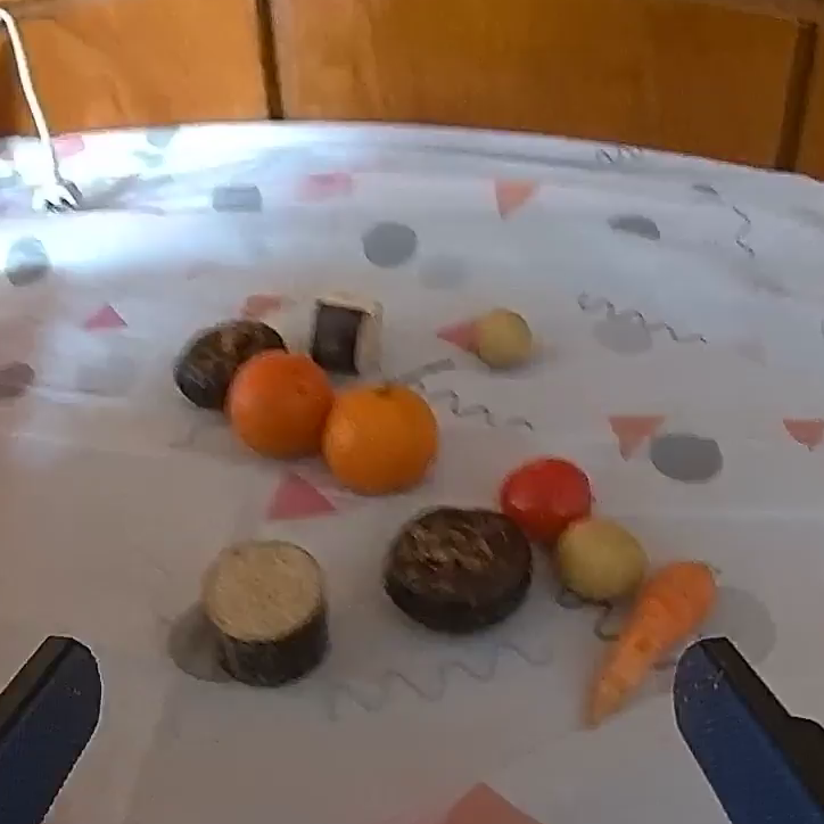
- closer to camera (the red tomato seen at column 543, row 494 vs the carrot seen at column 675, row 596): carrot
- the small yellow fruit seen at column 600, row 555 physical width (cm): 2.7
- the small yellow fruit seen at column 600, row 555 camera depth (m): 0.202
